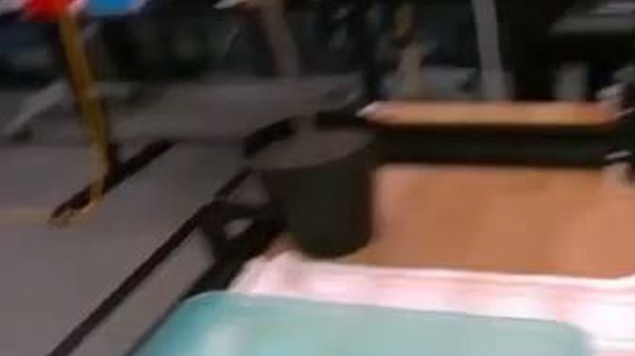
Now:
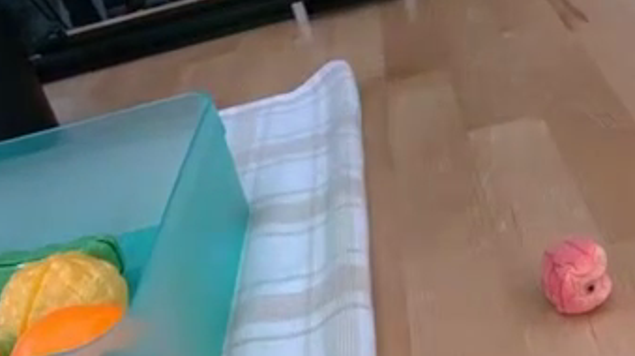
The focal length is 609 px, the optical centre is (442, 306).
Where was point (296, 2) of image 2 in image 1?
[618, 164]
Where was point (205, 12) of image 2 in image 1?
[520, 138]
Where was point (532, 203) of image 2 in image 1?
out of view
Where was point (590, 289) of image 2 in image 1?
out of view
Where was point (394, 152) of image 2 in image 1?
out of view
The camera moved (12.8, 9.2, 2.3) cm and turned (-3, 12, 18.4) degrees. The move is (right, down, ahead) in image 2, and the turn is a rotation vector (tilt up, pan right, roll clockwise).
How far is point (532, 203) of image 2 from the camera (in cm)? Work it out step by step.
In image 1: out of view, so can't triangulate
Estimated depth ≈ 30.9 cm
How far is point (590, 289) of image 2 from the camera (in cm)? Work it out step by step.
In image 1: out of view, so can't triangulate
Estimated depth ≈ 24.2 cm
